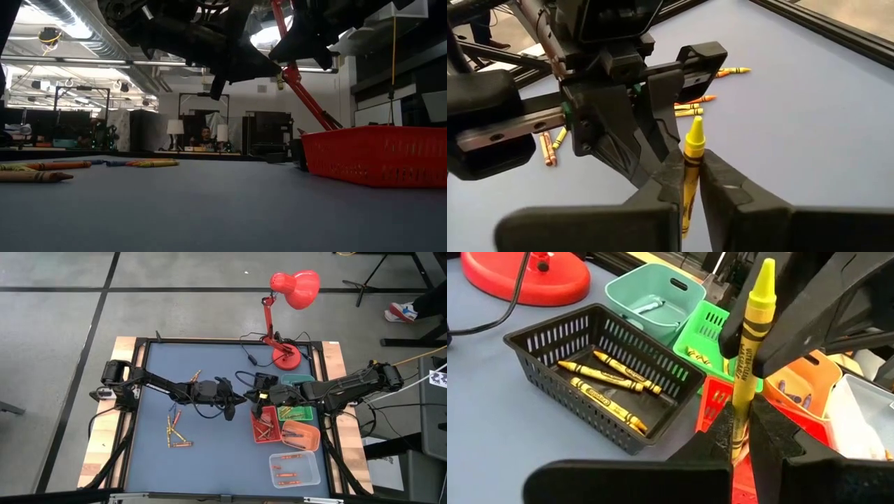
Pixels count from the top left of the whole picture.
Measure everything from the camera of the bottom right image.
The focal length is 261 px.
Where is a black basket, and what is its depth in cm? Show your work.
Location: (544, 347)
Endpoints: (568, 409), (630, 323)
Apparent span = sqrt((630 - 568)**2 + (409 - 323)**2) = 106 px
Actual span ~ 11.0 cm
Depth = focal length * actual span / apparent span = 261 * 11.0 / 106 = 27.1 cm
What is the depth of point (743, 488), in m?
0.20
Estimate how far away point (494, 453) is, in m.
0.20
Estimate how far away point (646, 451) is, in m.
0.25
